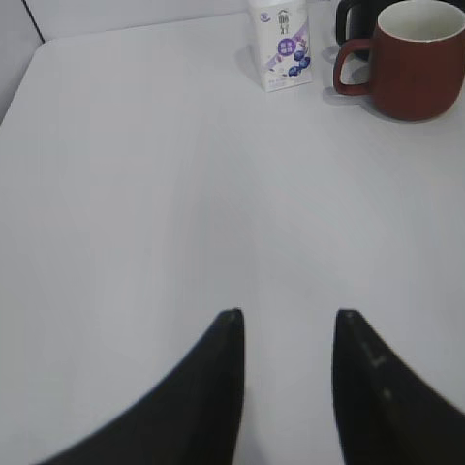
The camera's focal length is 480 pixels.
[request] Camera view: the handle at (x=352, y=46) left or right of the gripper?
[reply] right
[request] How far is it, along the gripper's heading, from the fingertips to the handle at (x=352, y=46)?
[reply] 14.4 inches forward.
